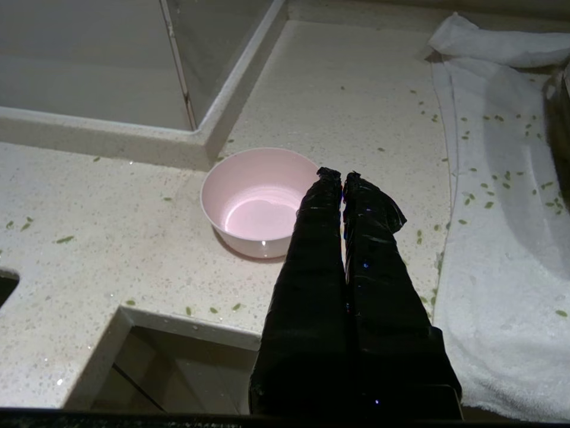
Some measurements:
**Who's closer to the camera, the counter at (x=99, y=237) or point (x=484, y=125)?**
The counter at (x=99, y=237).

**Which sits further from the lens, point (x=284, y=58) or point (x=97, y=264)?**
Point (x=284, y=58).

**Which is at a greater distance from the camera, the bowl at (x=259, y=201) or point (x=371, y=18)?**
Point (x=371, y=18).

**How far is the counter at (x=99, y=237) to the bowl at (x=259, y=201)? A rough figure will do.**
0.17 m.

**Point (x=464, y=75) or point (x=64, y=46): which one is nearer the camera?**
Point (x=64, y=46).

